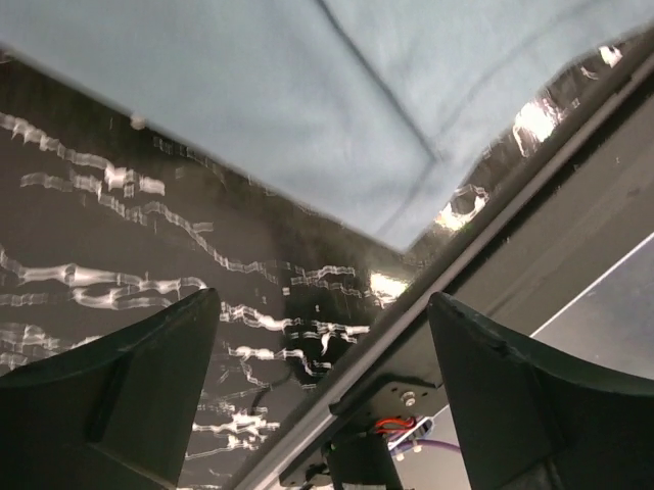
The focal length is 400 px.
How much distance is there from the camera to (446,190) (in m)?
0.22

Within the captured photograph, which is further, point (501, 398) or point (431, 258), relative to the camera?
point (431, 258)

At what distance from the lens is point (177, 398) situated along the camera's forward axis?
4.33 inches

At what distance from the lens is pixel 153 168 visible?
18.7 centimetres

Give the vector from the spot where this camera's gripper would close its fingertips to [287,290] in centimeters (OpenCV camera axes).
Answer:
(-2.5, 0.8, 11.1)

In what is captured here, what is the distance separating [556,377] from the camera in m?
0.07

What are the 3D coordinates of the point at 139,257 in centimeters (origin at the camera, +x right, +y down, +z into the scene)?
(-10.3, 0.5, 21.5)

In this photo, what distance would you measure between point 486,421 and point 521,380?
24 mm

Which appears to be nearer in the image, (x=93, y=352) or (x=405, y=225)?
(x=93, y=352)

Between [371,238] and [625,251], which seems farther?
[625,251]

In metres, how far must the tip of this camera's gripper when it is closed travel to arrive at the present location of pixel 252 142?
0.09

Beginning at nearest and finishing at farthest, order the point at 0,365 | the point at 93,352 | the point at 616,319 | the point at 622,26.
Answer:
the point at 93,352 < the point at 622,26 < the point at 0,365 < the point at 616,319

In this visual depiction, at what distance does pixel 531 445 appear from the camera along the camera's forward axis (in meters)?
0.08

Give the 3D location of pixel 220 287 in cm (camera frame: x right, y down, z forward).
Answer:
(-6.6, 2.4, 24.3)

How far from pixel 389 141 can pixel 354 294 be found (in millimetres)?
114

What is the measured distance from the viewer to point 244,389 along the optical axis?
12.54 inches

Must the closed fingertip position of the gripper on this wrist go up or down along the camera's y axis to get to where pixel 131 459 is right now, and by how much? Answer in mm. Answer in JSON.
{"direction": "down", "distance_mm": 26}

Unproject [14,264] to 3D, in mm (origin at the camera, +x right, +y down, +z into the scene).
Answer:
(-159, 8, 200)

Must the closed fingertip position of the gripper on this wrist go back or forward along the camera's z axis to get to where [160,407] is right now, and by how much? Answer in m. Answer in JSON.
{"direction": "back", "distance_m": 0.050}

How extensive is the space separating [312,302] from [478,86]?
16.5 cm

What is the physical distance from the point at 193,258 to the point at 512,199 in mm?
204

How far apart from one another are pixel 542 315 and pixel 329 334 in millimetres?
196

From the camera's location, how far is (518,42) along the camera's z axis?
0.18m

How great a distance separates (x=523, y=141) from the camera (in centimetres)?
23.0

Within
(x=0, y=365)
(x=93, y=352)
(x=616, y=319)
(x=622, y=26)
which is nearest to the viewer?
(x=93, y=352)

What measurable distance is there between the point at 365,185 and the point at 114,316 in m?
0.17

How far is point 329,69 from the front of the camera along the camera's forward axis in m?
0.18
